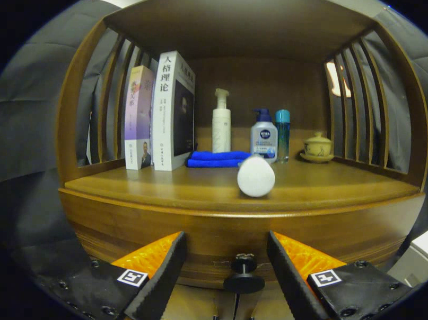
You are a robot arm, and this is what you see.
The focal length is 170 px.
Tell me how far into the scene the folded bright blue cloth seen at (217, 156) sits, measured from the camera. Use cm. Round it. Roughly 34 cm
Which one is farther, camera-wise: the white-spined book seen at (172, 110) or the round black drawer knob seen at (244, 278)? The white-spined book
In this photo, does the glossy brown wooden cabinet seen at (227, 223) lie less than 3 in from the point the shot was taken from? No
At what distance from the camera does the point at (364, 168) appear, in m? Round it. Roughly 0.27 m
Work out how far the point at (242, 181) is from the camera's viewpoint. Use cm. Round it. Roughly 17 cm
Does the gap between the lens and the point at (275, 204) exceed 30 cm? No
